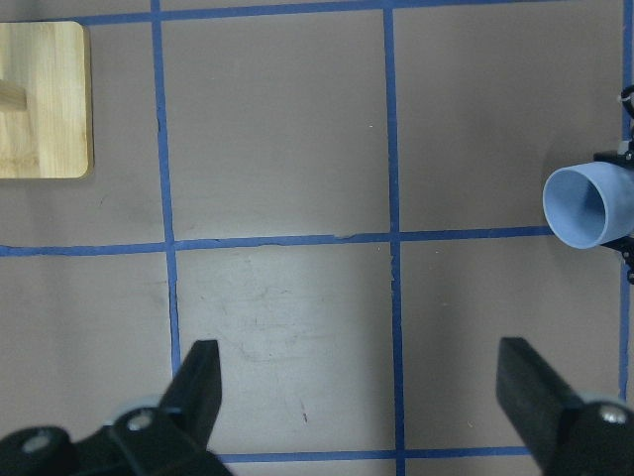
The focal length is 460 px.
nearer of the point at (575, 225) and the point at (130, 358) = point at (575, 225)
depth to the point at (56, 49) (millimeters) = 476
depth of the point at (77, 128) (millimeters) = 482
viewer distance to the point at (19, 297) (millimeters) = 502
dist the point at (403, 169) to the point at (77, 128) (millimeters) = 342
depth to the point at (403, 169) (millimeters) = 483
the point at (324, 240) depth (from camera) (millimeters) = 490
